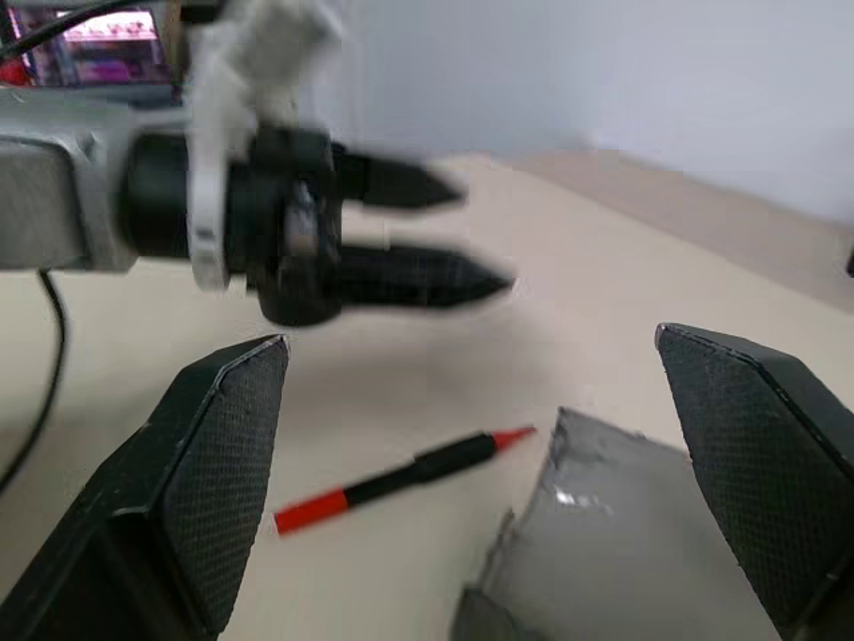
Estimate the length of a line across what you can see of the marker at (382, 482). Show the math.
True span ≈ 13.6 cm
Edges: (274, 522), (533, 428)
Apparent span = √((533 − 274)² + (522 − 428)²) = 276 px
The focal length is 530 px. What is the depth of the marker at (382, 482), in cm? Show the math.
Depth = focal length × true span ÷ apparent span = 530 × 13.6 ÷ 276 = 26.1 cm
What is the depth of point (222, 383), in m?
0.07
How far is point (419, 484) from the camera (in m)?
0.25
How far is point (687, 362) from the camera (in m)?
0.09
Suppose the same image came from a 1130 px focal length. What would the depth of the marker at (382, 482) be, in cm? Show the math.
Depth = focal length × true span ÷ apparent span = 1130 × 13.6 ÷ 276 = 55.7 cm
